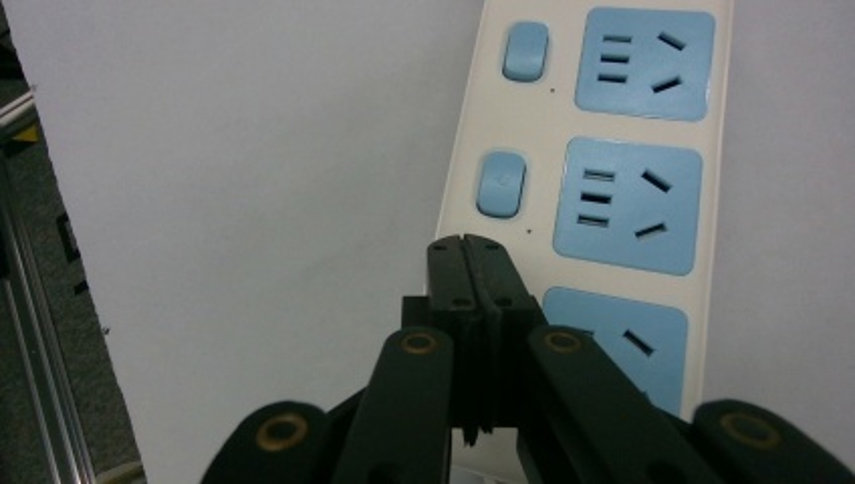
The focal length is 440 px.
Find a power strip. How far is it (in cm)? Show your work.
Pixel: (585, 158)
Endpoints: (446, 186), (715, 209)
Apparent size = sqrt((715 - 446)^2 + (209 - 186)^2) = 270 px
Actual size: about 6.9 cm
Distance from the camera = focal length * actual size / apparent size = 440 * 6.9 / 270 = 11.2 cm
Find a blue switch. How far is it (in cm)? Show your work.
Pixel: (529, 33)
Endpoints: (506, 48), (546, 54)
Apparent size = sqrt((546 - 506)^2 + (54 - 48)^2) = 40 px
Actual size: about 1.2 cm
Distance from the camera = focal length * actual size / apparent size = 440 * 1.2 / 40 = 13.2 cm
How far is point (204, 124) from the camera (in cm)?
18.0
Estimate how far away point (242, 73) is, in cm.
18.3
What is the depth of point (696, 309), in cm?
10.5
